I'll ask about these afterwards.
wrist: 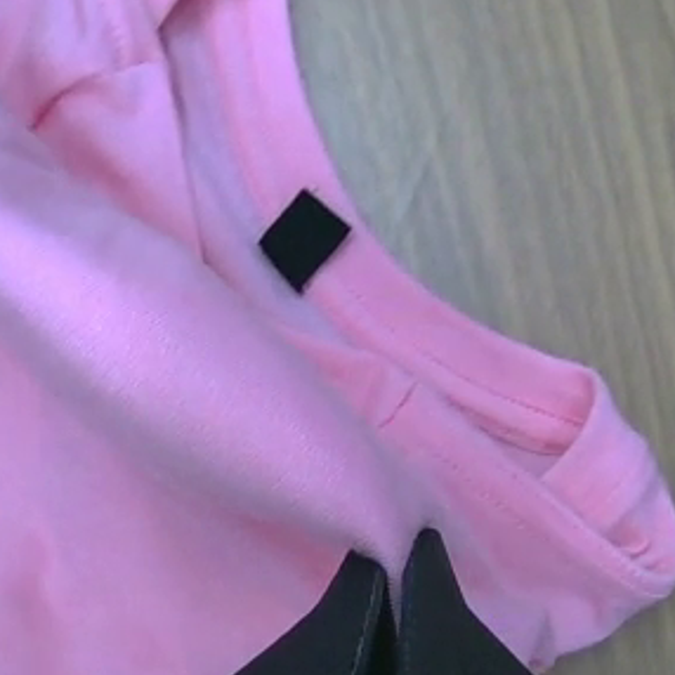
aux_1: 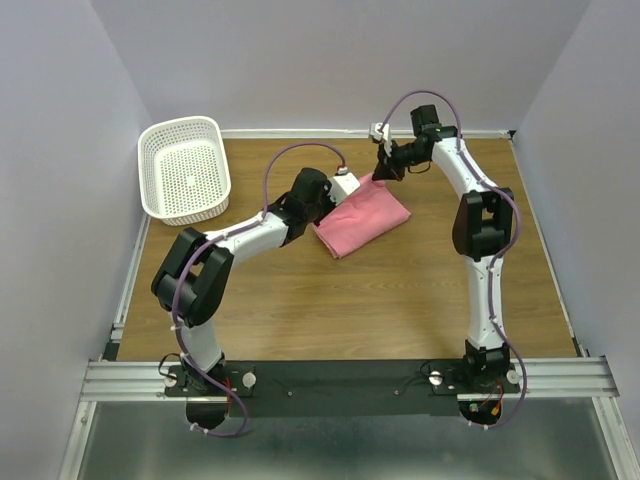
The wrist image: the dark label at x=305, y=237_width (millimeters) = 20
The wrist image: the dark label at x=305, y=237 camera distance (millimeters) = 226
